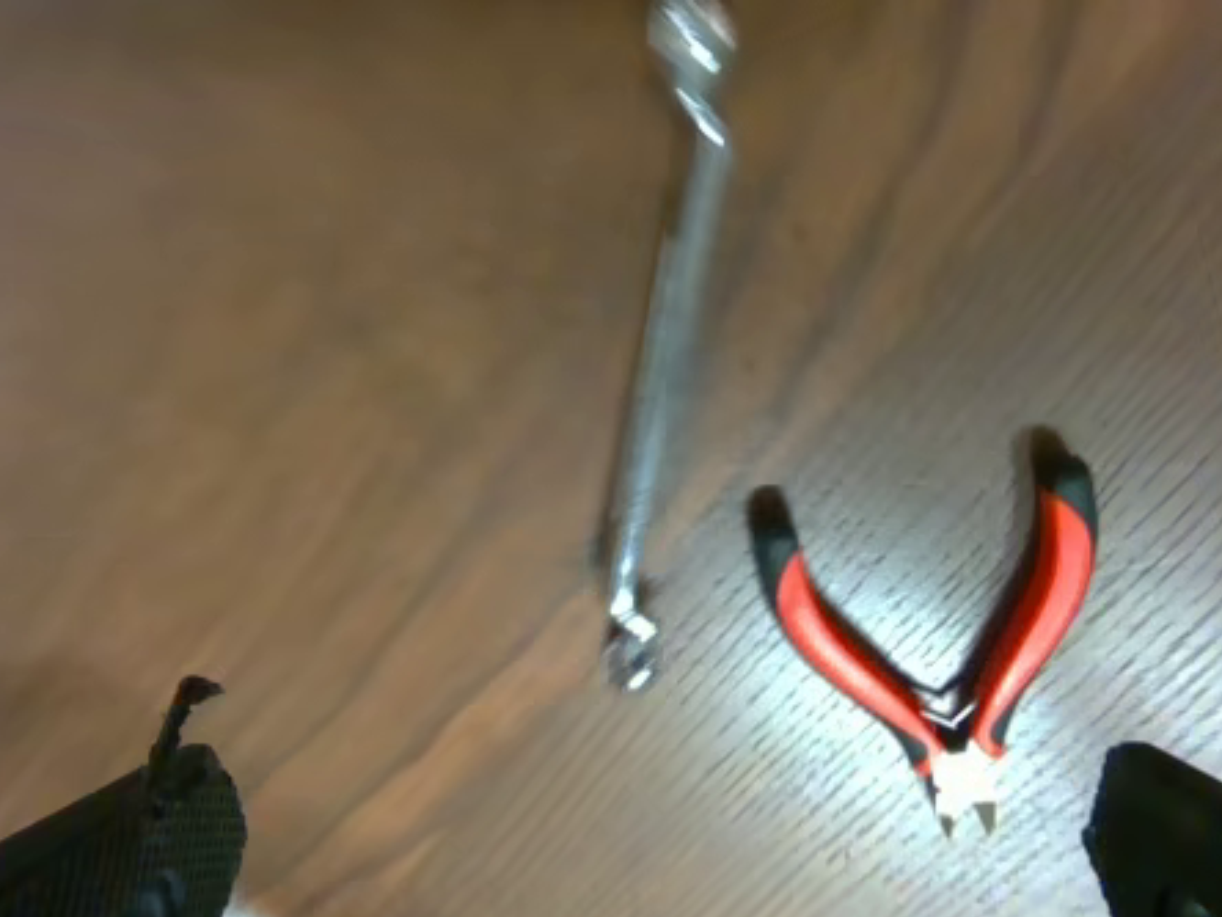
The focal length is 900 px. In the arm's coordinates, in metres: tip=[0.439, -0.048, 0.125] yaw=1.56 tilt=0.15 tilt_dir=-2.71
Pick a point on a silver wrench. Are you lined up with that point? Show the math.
Silver wrench: at (667, 331)
Where the gripper would land: (696, 472)
Offset right in the picture ≈ -0.007 m
Offset up in the picture ≈ 0.035 m
Picture right, in the arm's axes = (cos(yaw), sin(yaw)) = (cos(1.56), sin(1.56)) = (0.011, 1.000)
Picture up, in the arm's axes = (-sin(yaw), cos(yaw)) = (-1.000, 0.011)
Move = offset right * picture right + offset up * picture up = -0.007 * (0.011, 1.000) + 0.035 * (-1.000, 0.011) = (-0.035, -0.007) m
Goal = tip + move = (0.439, -0.048) + (-0.035, -0.007) = (0.404, -0.055) m
Length of the move = sqrt((-0.035)^2 + (-0.007)^2) = 0.036 m
Lined up (within 0.02 m)? 0.036 >= 0.02, so no
